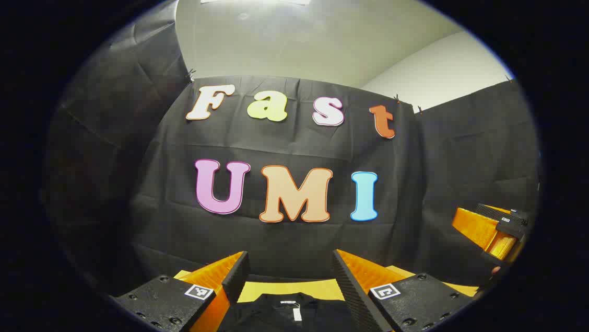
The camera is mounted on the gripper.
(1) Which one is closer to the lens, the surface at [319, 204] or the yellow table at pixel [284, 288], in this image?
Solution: The yellow table at pixel [284, 288].
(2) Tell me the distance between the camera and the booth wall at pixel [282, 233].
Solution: Approximately 68.4 centimeters.
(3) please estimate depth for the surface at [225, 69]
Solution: Approximately 183.1 centimeters.
